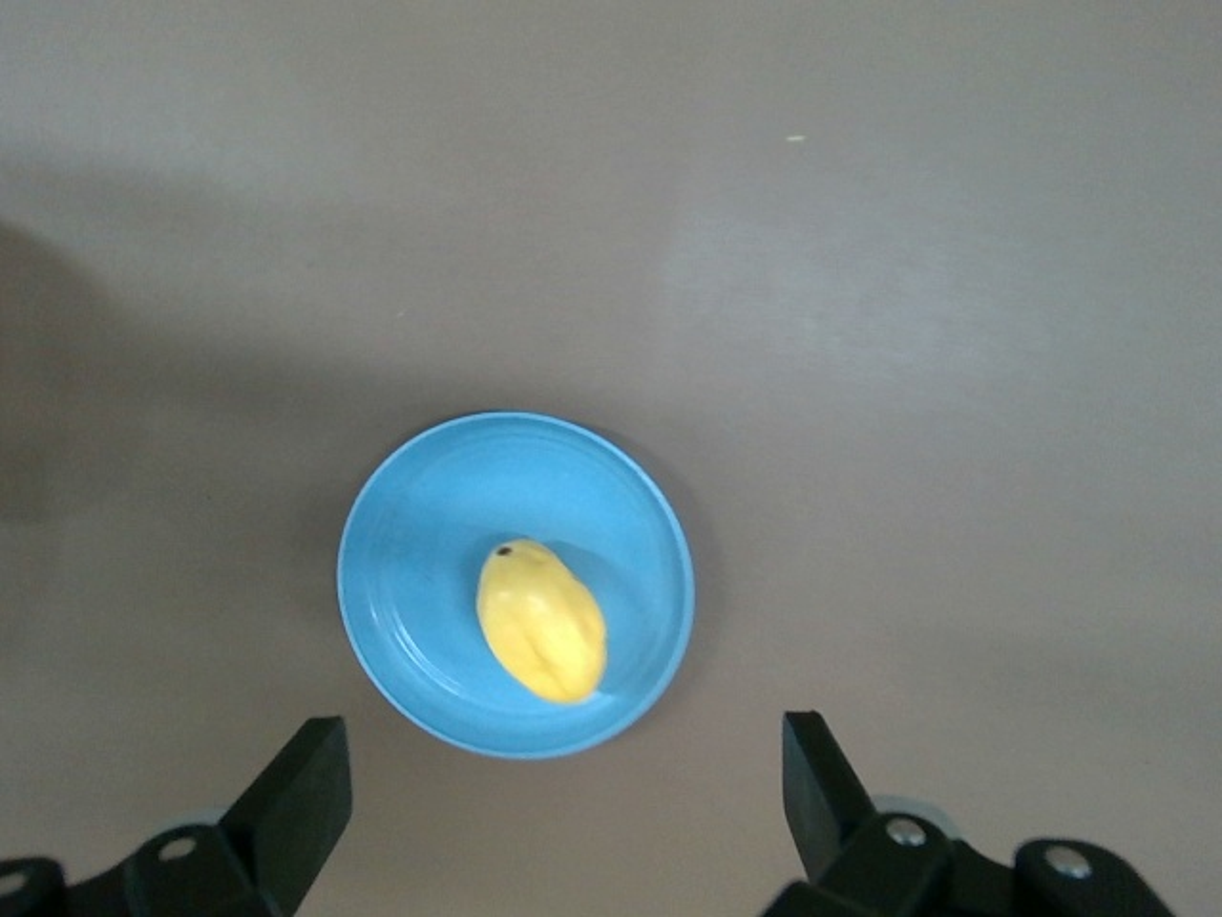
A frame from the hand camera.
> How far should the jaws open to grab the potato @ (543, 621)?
It measures about 5.7cm.
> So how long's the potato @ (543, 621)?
Somewhere around 8.4cm.
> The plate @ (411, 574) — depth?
Roughly 42.7cm.
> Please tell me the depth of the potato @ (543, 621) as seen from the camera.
It's 37.2cm away.
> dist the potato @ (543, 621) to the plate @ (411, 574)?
About 10.0cm apart.
